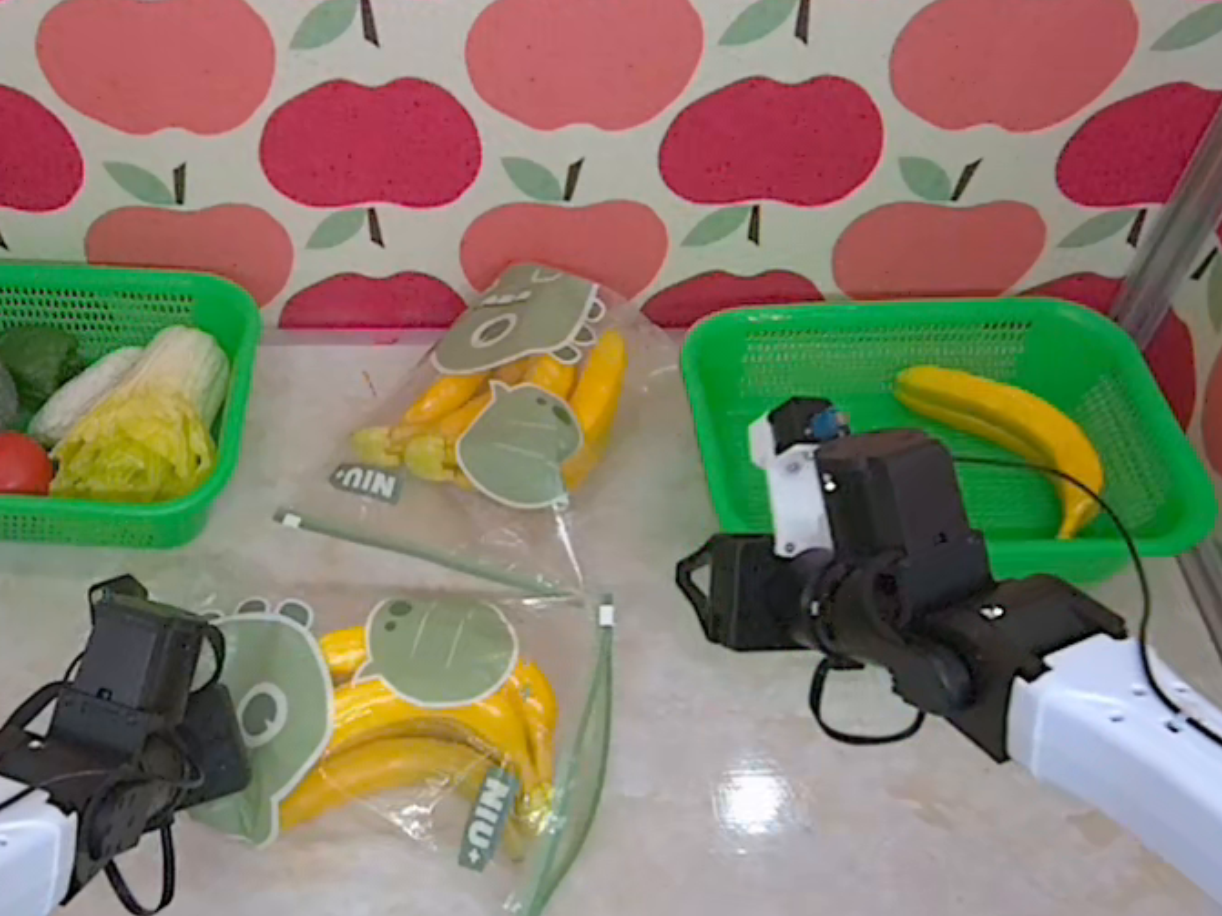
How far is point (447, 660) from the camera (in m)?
0.899
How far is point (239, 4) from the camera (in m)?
1.027
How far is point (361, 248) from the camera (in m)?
1.201
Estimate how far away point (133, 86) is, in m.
1.071
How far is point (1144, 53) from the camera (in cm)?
105.0
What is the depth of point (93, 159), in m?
1.132
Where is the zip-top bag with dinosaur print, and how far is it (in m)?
(414, 714), 0.885 m
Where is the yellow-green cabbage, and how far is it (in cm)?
(135, 423), 102.9 cm
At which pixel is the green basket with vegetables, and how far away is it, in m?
(0, 399), 1.080 m
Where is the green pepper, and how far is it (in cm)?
(37, 359), 115.0 cm
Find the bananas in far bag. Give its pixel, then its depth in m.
(425, 437), 1.089 m
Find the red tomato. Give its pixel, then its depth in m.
(8, 463), 1.058 m
